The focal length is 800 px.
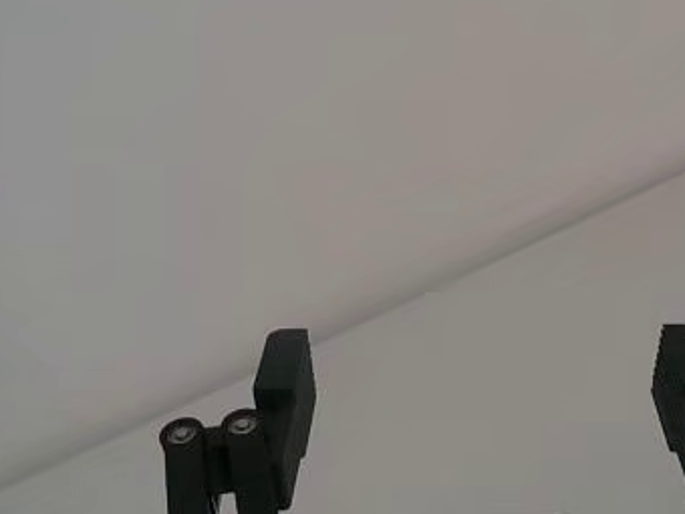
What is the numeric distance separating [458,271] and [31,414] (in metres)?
0.231

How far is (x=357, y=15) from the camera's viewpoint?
379 millimetres

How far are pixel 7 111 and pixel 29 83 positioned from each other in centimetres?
1.5

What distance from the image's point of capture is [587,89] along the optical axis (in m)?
0.442

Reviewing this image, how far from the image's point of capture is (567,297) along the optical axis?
0.387 meters

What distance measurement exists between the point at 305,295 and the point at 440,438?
0.131m

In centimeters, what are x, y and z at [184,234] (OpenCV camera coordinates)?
(-7.4, -1.0, 39.1)

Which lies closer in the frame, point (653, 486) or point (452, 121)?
point (653, 486)

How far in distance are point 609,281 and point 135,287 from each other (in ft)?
0.762

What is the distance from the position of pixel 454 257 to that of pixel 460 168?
52 mm

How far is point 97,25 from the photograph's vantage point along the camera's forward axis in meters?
0.344

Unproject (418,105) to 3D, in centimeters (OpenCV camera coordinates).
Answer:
(4.0, -7.8, 41.0)

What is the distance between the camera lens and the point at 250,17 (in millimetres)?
362

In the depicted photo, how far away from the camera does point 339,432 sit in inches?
13.81

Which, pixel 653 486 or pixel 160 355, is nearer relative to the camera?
pixel 653 486

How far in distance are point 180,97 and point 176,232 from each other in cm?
6.4

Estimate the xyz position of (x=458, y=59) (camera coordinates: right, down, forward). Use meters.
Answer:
(0.060, -0.102, 0.408)

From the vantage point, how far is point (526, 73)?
425 millimetres

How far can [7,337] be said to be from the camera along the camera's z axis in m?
0.386

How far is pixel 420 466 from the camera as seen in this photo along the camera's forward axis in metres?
0.313
